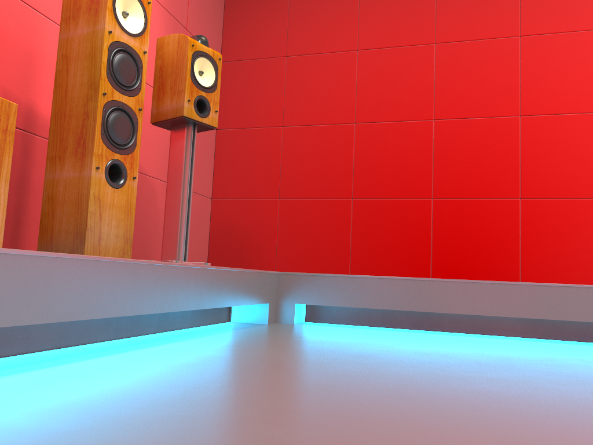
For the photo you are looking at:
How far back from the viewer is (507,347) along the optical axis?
1934 millimetres

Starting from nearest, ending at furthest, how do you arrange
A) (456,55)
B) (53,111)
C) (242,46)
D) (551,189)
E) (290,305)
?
(53,111)
(290,305)
(551,189)
(456,55)
(242,46)

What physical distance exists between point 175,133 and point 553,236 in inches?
85.3

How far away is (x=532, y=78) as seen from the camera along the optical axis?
3075 mm

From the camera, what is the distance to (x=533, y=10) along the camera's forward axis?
3.12 meters

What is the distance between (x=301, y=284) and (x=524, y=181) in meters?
1.51

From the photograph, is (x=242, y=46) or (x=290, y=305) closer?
(x=290, y=305)

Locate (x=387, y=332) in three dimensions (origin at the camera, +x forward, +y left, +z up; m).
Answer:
(2.33, -0.41, -0.50)

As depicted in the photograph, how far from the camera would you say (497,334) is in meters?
2.41

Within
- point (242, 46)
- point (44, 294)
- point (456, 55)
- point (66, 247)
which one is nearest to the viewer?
point (44, 294)

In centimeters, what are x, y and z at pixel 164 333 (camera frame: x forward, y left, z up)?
(188, 48, -41)

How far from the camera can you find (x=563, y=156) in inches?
117

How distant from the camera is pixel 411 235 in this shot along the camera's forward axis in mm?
3172

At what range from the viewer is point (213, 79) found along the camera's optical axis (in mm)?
2354

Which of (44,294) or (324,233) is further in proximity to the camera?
(324,233)

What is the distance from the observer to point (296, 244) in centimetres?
338

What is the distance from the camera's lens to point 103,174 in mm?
1699

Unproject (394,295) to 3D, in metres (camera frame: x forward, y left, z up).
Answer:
(2.38, -0.45, -0.34)

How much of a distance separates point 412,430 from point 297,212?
266 centimetres

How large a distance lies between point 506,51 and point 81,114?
255 cm

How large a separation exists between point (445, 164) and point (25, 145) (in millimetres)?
2289

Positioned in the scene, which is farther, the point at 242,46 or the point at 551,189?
the point at 242,46

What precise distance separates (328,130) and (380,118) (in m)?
0.35
